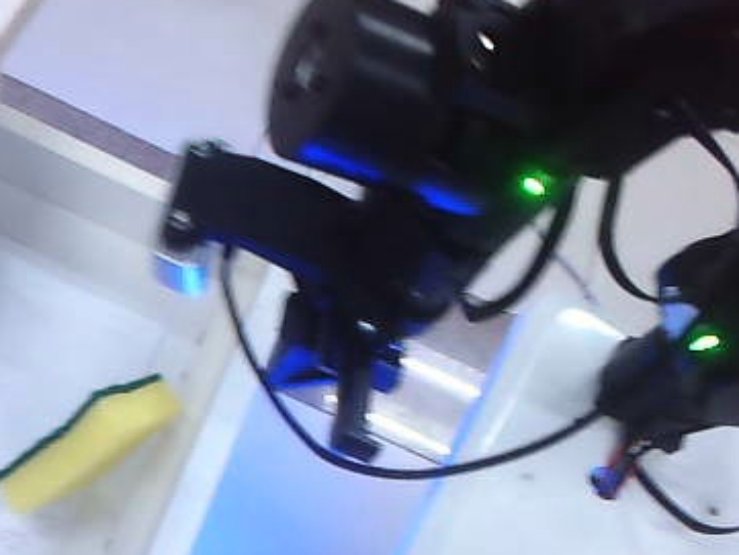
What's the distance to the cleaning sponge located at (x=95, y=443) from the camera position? Approximately 52.4cm
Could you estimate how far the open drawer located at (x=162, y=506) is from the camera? Approximately 51.1cm
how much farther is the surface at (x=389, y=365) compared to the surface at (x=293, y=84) Approximately 7.6cm
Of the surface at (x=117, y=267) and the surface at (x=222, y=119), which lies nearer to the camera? The surface at (x=117, y=267)
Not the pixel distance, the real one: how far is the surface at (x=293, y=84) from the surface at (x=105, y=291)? Approximately 40.7cm
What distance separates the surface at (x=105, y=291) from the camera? Approximately 67.9cm
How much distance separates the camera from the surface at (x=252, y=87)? Approximately 159.6cm
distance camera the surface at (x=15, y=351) Approximately 63.3cm
